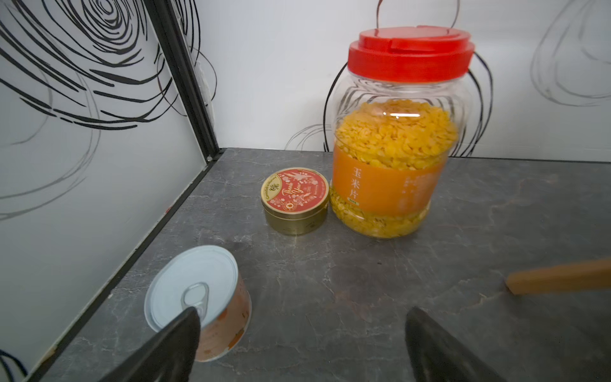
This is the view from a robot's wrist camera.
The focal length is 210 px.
Question: Report the depth value at the jar seen at (402, 101). [inches] Roughly is fine. Reply in plain English.
Answer: Roughly 7 inches from the viewpoint.

Question: Can you estimate how wide the can seen at (296, 188) actually is in inches? Roughly is fine. Reply in plain English.
Answer: 4 inches

Question: Give the depth of the can seen at (296, 188) relative to the camera. [inches] Roughly is fine. Reply in plain English.
Answer: About 12 inches from the camera.

